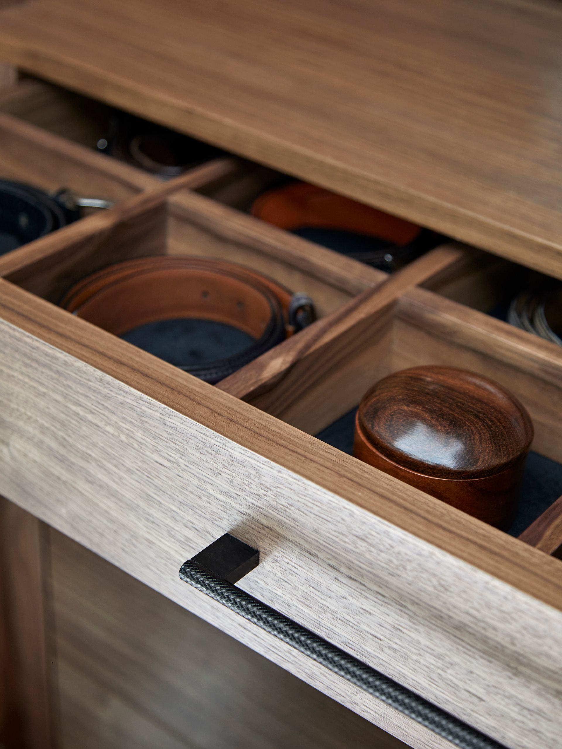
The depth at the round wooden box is 57.9cm.
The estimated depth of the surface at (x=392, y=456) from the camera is 57.9cm.
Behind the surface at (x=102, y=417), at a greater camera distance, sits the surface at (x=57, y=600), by 18.8cm.
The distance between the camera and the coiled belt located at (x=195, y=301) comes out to 75.3cm.
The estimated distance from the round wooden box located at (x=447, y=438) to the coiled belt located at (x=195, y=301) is 22.8cm.
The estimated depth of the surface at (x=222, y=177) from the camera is 78.8cm.
